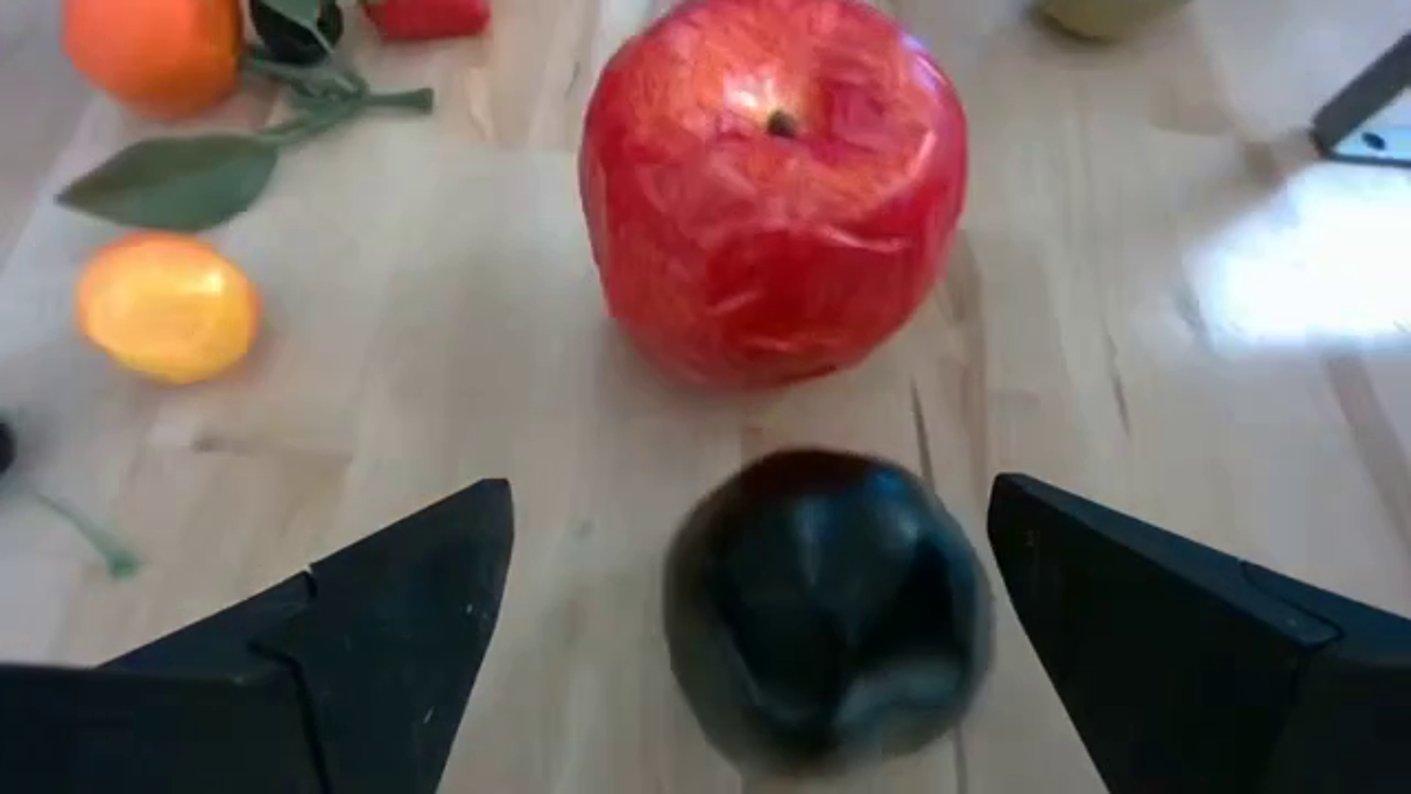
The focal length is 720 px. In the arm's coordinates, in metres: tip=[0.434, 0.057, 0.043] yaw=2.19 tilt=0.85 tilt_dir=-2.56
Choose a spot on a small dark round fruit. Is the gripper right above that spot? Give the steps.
Small dark round fruit: pixel (825, 594)
Going straight down, the gripper lands at: (765, 528)
Gap right in the image ~ 0.008 m
Gap up in the image ~ -0.011 m
Image right, in the arm's axes = (cos(yaw), sin(yaw)) = (cos(2.19), sin(2.19)) = (-0.580, 0.814)
Image up, in the arm's axes = (-sin(yaw), cos(yaw)) = (-0.814, -0.580)
Move = gap right * image right + gap up * image up = 0.008 * (-0.580, 0.814) + (-0.011) * (-0.814, -0.580) = (0.004, 0.013) m
Goal = tip + move = (0.434, 0.057) + (0.004, 0.013) = (0.438, 0.070) m
Length of the move = sqrt(0.004**2 + 0.013**2) = 0.014 m
Lined up (within 0.02 m)? 0.014 < 0.02, so yes
